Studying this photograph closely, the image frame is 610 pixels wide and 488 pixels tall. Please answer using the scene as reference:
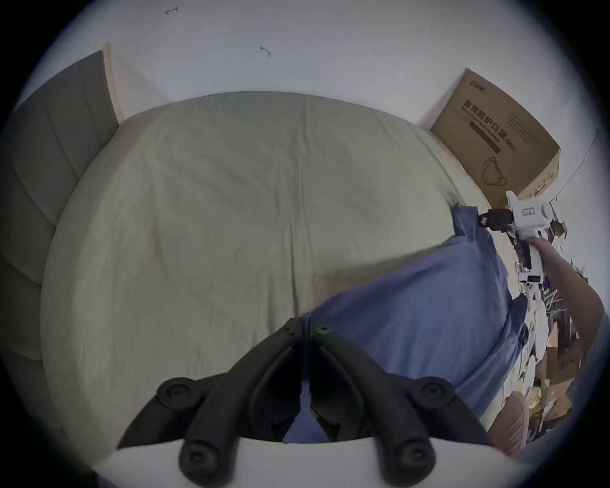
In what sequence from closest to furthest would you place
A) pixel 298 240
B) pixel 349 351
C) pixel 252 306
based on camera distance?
pixel 349 351 < pixel 252 306 < pixel 298 240

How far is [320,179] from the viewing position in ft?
0.937

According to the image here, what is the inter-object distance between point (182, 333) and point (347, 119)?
2.018 feet

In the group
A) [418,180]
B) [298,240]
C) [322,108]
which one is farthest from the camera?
[322,108]

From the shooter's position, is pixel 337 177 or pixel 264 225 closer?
pixel 264 225

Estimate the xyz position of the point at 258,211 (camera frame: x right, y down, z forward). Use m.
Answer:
(-0.063, -0.045, 0.232)

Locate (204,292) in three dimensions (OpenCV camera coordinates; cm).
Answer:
(-10.9, 5.1, 17.1)

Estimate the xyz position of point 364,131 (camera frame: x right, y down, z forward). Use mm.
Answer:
(168, -326, 433)

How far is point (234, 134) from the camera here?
313 mm

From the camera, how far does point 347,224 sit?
25.1 cm

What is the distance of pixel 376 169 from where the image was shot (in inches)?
13.37

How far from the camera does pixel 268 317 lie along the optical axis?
0.174 m

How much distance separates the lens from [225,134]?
30.9 centimetres

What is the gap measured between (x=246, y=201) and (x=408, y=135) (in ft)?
2.187

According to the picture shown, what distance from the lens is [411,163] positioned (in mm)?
405

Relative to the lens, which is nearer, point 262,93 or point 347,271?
point 347,271

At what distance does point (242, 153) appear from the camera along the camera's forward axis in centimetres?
28.5

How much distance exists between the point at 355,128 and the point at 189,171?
1.412 ft

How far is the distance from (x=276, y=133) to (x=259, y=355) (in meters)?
0.394

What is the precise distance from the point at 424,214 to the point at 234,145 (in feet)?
1.296

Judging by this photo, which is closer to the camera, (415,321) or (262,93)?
(415,321)

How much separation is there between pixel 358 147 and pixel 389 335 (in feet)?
1.257

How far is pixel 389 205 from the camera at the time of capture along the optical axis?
0.291 metres
